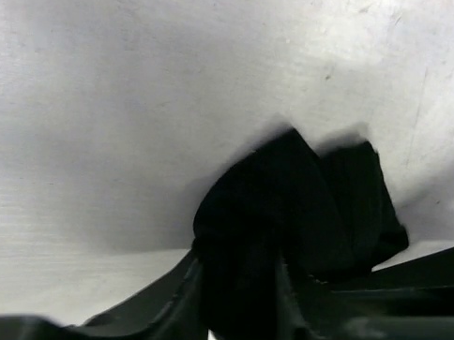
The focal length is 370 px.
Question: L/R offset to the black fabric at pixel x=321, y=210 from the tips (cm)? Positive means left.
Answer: -2.9

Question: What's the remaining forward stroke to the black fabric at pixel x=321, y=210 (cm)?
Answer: 0.7

